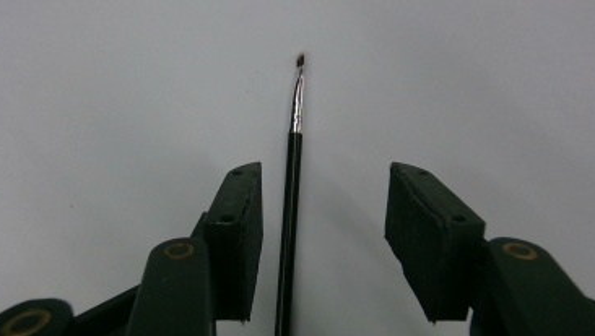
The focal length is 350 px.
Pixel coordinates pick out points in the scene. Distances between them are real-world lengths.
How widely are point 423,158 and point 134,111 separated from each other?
124 millimetres

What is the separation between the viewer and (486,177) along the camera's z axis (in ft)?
0.49

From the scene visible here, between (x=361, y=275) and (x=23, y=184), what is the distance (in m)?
0.14

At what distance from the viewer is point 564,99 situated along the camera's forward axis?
15.6 centimetres

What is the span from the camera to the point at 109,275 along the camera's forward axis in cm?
13.9

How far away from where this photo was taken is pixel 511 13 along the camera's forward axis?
16.2 centimetres

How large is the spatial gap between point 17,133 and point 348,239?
145mm

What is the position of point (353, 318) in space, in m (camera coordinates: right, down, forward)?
(0.022, 0.059, 0.139)

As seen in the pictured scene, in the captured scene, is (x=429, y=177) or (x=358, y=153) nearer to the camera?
(x=429, y=177)

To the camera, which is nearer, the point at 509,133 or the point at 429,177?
the point at 429,177

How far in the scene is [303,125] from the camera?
0.15m

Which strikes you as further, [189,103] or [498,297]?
[189,103]

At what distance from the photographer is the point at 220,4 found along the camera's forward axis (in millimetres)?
158

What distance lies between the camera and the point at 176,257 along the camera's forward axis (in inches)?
2.62

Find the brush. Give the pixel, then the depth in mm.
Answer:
[291, 210], 144 mm

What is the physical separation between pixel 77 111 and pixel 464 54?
171 millimetres

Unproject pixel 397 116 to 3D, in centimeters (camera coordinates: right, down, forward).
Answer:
(4.3, -2.2, 15.2)

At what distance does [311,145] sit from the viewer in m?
0.15
